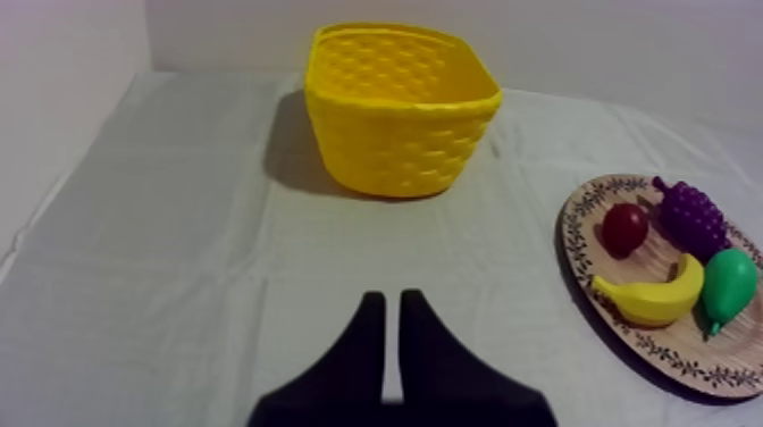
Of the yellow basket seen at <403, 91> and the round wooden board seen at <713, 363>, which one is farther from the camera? the yellow basket
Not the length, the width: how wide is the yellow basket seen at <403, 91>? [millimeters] 168 mm
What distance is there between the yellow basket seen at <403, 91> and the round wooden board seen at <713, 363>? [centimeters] 50 cm
